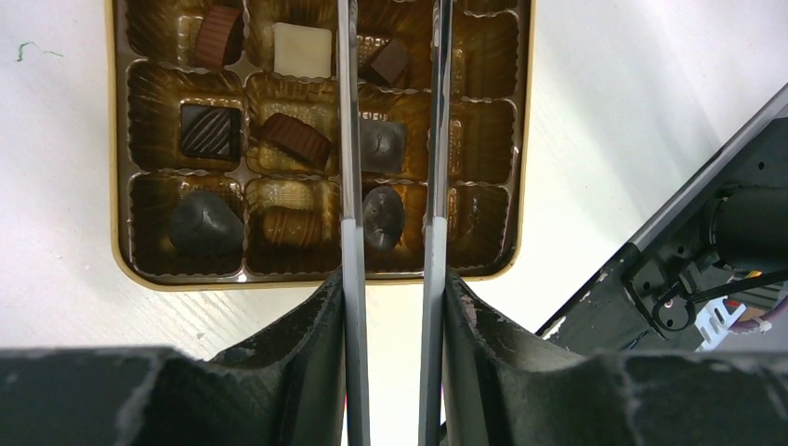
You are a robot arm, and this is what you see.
How far away from the fingertips is the chocolate located at (296, 138)? Tell me briefly.
Answer: Around 3.5 inches to the chocolate located at (296, 138).
how far ahead of the gripper tips is the small shiny dimpled tray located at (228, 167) along its axis
Tell me briefly.
Answer: Still 2.3 inches.
Check whether the small shiny dimpled tray lies right of the TCP.
Answer: No.
